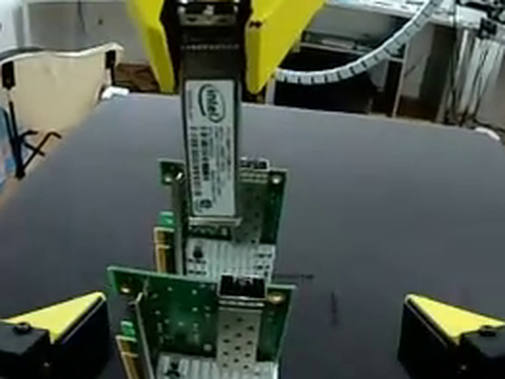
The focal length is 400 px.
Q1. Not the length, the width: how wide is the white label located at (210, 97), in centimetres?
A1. 1.2 cm

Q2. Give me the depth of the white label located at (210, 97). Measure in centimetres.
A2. 9.0 cm

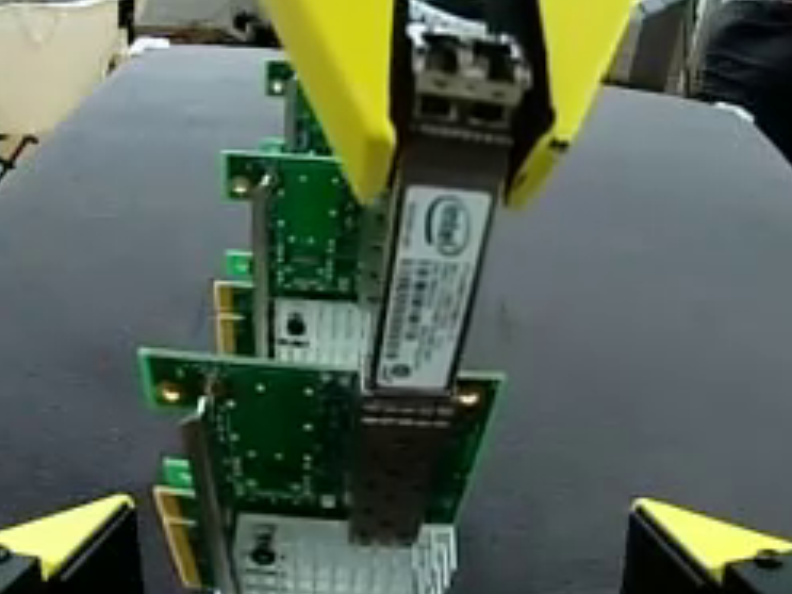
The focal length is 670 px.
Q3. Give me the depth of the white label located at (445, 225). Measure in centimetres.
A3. 9.2 cm

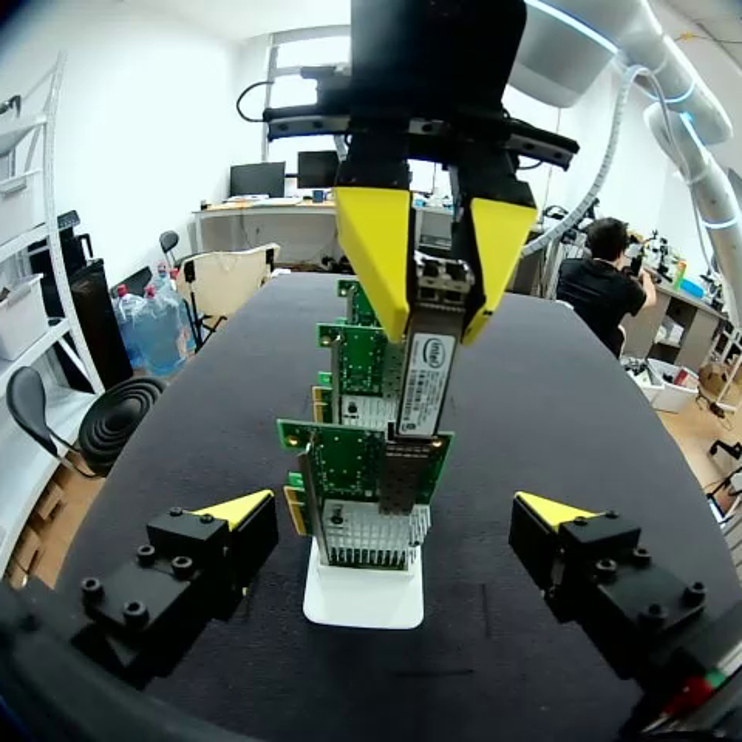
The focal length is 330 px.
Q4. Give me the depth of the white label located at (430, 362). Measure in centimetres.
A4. 9.3 cm

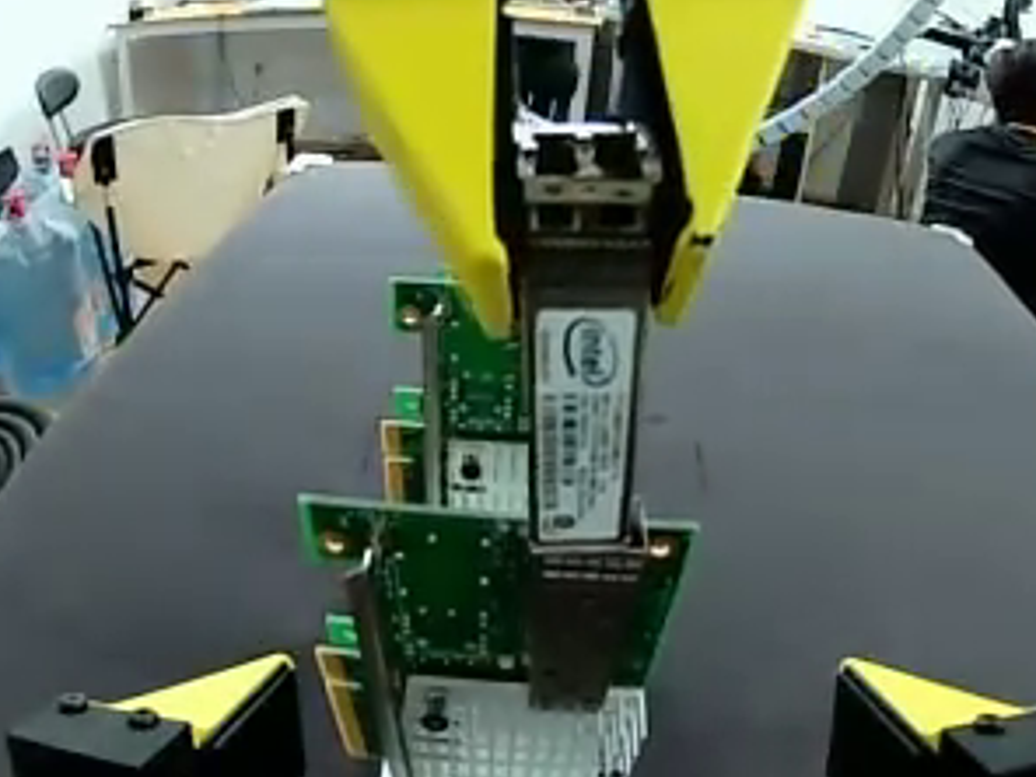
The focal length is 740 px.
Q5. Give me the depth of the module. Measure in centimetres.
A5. 13.5 cm

